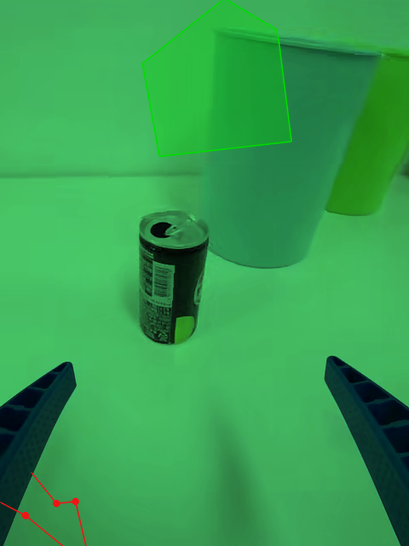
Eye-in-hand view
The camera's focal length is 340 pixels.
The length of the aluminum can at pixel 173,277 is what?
Around 11.3cm.
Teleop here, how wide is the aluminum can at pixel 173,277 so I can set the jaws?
Around 5.1cm.
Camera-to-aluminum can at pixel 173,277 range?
Around 24.7cm.
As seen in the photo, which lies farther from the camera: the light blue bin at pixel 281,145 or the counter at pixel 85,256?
The counter.
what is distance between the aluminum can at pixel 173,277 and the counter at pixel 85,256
Around 18.9cm.
